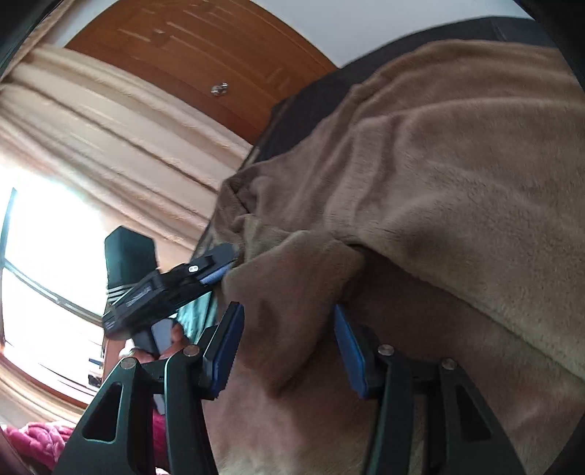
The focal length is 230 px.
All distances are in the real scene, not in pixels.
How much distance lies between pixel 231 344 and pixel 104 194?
0.94 m

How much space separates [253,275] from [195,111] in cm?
103.4

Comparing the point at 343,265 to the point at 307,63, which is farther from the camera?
the point at 307,63

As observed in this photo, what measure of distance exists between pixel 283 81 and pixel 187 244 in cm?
114.5

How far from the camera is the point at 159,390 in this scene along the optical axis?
0.07 metres

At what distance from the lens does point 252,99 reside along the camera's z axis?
3.456ft

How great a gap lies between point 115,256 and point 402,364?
25.0 cm

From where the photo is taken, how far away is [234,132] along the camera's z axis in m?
1.04

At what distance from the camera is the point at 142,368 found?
0.07 metres

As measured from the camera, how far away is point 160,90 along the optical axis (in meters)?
0.71

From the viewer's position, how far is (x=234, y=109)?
1.01 metres

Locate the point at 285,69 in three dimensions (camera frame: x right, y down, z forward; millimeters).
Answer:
(-23, -1170, 1107)

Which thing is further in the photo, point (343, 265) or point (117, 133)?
point (117, 133)

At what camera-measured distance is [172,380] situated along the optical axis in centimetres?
6.0

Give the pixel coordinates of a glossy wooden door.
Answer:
(205,55)

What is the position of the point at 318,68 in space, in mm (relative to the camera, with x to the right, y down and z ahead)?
(209, -1309, 1210)

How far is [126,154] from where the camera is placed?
0.68 meters

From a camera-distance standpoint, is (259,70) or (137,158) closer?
(137,158)
